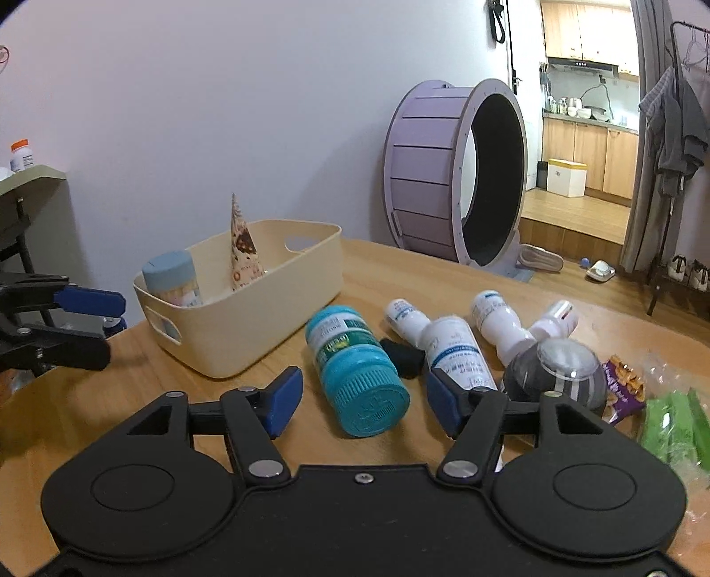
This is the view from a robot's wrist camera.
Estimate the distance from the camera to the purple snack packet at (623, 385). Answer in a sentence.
Its depth is about 18.6cm.

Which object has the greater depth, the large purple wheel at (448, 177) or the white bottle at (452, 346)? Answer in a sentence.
The more distant is the large purple wheel.

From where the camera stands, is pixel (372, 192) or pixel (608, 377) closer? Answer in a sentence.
Pixel (608, 377) is closest.

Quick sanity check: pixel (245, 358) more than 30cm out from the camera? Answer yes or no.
no

